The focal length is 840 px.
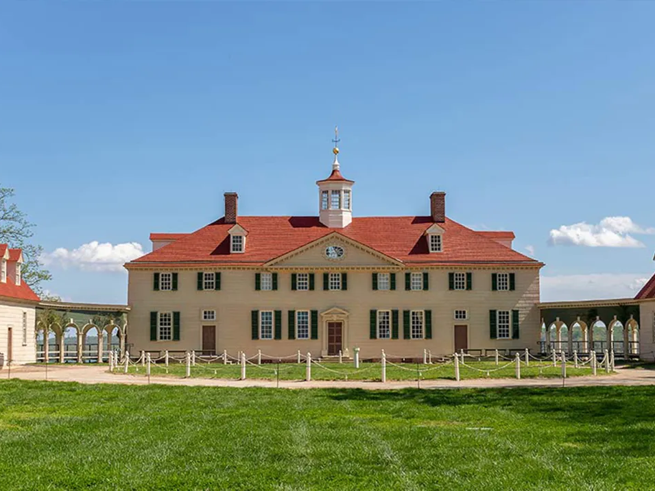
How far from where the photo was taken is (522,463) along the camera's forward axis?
11.0m

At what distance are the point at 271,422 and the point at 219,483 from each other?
17.8 feet

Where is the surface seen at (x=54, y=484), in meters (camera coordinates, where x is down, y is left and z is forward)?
(2.77, 3.17, 9.76)

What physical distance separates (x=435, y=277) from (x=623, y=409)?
28255mm

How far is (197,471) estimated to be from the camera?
10.5 m

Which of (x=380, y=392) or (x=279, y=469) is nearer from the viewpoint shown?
(x=279, y=469)

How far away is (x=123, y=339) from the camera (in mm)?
44447

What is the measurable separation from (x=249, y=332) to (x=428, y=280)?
10.0 m

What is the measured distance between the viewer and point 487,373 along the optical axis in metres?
28.4

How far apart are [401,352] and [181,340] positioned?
11796mm

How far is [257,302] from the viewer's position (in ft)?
148

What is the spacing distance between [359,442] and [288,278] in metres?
32.6

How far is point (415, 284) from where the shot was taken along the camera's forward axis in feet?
149

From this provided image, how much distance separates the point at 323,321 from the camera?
45.1 m

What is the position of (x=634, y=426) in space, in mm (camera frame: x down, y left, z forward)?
(3172, -5381, 14684)

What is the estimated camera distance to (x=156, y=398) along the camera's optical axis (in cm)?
1979

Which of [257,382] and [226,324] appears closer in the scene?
[257,382]

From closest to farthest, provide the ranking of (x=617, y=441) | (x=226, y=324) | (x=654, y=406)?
1. (x=617, y=441)
2. (x=654, y=406)
3. (x=226, y=324)

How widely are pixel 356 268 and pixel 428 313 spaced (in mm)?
4546

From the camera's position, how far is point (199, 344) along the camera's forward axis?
4495 cm

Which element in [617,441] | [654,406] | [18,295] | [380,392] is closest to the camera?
[617,441]

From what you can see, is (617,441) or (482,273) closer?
(617,441)

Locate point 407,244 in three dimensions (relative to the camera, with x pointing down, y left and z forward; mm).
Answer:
(-57, -4477, 47159)
